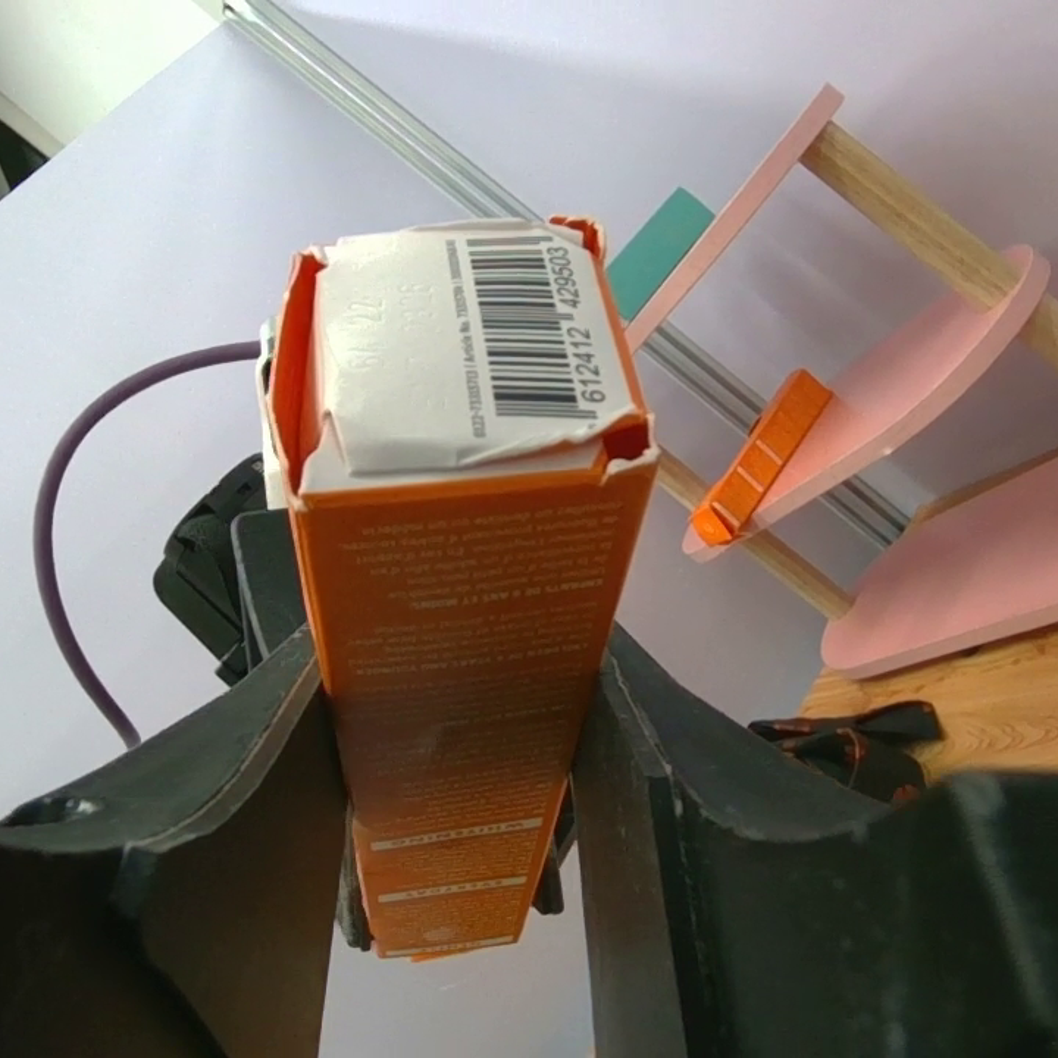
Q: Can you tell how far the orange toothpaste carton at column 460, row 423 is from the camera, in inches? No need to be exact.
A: 3 inches.
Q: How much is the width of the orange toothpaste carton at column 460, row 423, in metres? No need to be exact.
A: Around 0.03 metres across.
